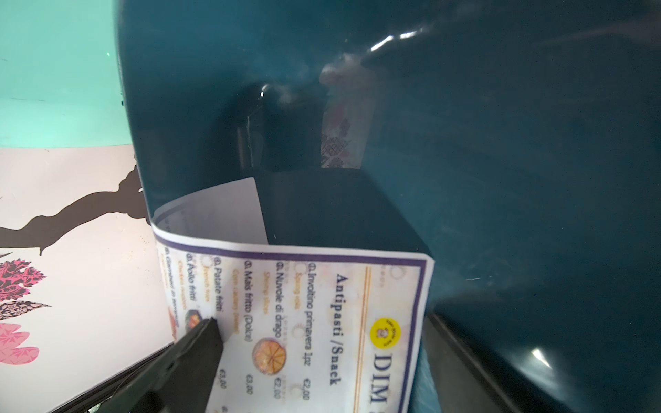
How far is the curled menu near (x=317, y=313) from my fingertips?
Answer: 0.7 centimeters
